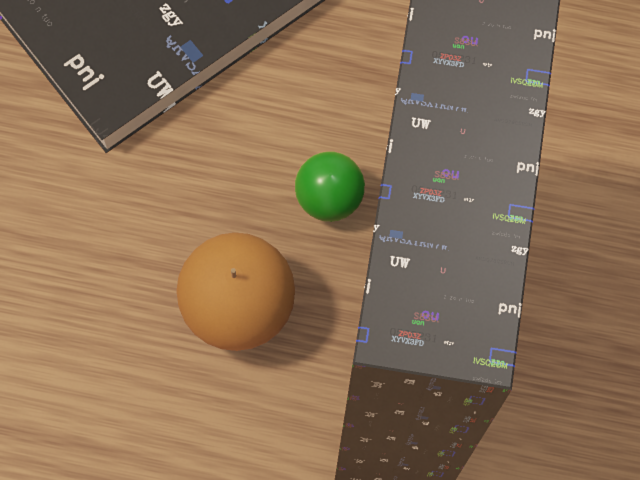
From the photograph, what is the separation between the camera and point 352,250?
879 millimetres

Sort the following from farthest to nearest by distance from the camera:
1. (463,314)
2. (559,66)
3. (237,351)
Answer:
(559,66)
(237,351)
(463,314)

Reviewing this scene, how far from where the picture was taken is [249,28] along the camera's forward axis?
0.898 m

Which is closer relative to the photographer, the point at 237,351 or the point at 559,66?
the point at 237,351

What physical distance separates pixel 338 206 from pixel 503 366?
332mm

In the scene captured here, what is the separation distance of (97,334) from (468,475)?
221mm

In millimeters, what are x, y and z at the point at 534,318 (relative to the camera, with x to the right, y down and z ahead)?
(122, 44, 868)

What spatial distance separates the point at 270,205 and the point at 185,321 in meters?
0.096

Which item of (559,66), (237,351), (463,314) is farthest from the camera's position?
(559,66)

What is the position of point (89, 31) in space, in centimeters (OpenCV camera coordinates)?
(-13.5, -12.2, 89.5)

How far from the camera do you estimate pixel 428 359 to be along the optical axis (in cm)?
53.3

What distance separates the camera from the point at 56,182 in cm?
88.9

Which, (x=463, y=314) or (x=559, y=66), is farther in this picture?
(x=559, y=66)

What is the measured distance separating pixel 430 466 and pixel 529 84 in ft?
0.676

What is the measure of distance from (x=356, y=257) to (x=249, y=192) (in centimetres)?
7.3

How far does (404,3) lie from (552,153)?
0.423 ft

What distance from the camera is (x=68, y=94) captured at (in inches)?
34.76

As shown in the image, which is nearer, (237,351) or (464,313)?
(464,313)

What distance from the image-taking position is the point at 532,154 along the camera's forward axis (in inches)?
21.93

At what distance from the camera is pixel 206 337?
82.4 centimetres

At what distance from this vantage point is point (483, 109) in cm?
56.2

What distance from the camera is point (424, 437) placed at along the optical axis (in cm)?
63.3

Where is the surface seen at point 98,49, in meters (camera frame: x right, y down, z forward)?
(-0.129, -0.111, 0.892)
